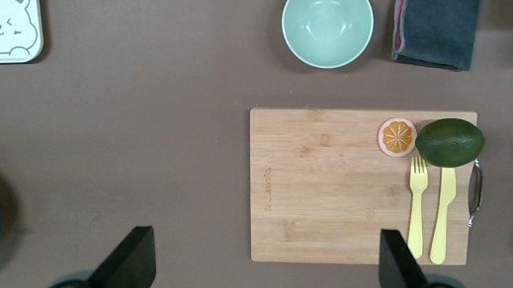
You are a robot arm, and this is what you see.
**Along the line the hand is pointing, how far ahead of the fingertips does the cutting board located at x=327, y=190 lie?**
39.3 cm

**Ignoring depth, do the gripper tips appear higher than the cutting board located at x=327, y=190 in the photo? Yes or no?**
No

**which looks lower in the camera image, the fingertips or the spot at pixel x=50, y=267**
The spot at pixel x=50, y=267

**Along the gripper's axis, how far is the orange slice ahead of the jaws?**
38.4 cm

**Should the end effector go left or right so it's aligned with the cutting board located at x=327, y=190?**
Right

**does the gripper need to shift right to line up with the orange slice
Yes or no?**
Yes

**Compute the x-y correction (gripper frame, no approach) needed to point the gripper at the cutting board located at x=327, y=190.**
6.2 cm right, 12.3 cm down

